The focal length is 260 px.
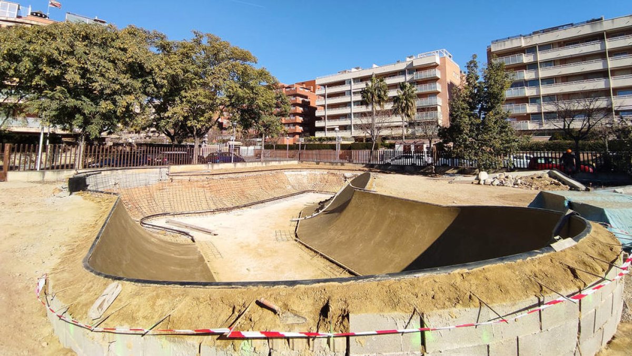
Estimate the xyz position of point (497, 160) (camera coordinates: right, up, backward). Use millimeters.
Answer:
(11410, 1126, -16453)

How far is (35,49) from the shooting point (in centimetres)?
1503

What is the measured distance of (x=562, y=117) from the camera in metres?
28.6

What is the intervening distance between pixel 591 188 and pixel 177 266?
1692 centimetres

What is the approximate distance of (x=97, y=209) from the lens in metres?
7.51

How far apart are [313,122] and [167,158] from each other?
5027 cm

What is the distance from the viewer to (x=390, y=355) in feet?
7.52

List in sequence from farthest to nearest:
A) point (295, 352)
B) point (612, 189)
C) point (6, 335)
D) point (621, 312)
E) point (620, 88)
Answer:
1. point (620, 88)
2. point (612, 189)
3. point (621, 312)
4. point (6, 335)
5. point (295, 352)

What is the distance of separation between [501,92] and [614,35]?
35998 millimetres

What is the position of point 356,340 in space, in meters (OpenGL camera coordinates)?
(0.35, -1.41, -2.28)

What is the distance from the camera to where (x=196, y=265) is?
7.07 m

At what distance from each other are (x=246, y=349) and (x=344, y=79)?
198 feet

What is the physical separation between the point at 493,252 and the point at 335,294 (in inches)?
164

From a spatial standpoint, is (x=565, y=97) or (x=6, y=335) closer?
(x=6, y=335)

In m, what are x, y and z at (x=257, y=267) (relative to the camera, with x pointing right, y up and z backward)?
(-1.75, -2.68, -7.87)

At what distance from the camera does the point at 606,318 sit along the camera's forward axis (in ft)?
9.78

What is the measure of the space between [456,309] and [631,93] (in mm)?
50833

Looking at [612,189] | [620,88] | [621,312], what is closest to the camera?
[621,312]

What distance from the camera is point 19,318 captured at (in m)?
3.30

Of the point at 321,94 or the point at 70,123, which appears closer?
the point at 70,123

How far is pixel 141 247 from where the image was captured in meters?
6.38

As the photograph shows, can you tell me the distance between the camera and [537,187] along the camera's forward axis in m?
12.6

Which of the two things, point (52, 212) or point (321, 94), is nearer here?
point (52, 212)
